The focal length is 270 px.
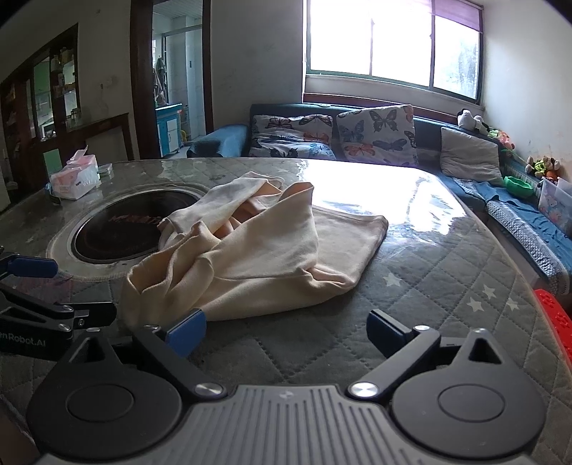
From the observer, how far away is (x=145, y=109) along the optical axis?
2051 millimetres

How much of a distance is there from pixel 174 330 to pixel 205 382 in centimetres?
4.3

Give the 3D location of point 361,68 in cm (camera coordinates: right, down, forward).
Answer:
(76.8, -185.0, 221.0)

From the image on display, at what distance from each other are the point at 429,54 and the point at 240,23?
75.87 inches

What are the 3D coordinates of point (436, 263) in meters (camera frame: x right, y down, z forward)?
(0.187, 0.019, 0.297)

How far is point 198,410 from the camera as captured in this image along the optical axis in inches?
1.94

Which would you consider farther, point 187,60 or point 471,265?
point 187,60

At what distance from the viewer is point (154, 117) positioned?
2.22 m

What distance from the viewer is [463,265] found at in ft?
0.96

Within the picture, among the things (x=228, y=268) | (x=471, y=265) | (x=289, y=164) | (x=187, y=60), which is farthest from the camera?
(x=187, y=60)

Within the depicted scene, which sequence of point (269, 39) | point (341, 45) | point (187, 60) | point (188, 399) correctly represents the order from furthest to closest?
point (187, 60) → point (341, 45) → point (269, 39) → point (188, 399)

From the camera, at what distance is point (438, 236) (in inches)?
13.69

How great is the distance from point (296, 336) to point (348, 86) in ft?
8.82

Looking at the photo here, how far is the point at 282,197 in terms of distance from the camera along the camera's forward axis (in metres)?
0.34

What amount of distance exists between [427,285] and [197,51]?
14.665 feet

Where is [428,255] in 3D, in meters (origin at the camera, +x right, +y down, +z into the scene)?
(0.181, 0.010, 0.309)

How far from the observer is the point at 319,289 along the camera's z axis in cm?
22.9

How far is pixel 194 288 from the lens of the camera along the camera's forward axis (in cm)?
20.7

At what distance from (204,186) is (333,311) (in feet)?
1.22

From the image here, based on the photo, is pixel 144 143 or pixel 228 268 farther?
pixel 144 143

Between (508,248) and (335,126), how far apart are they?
1457 mm

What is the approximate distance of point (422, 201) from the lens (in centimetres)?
45.2

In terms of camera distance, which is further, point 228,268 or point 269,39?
point 269,39
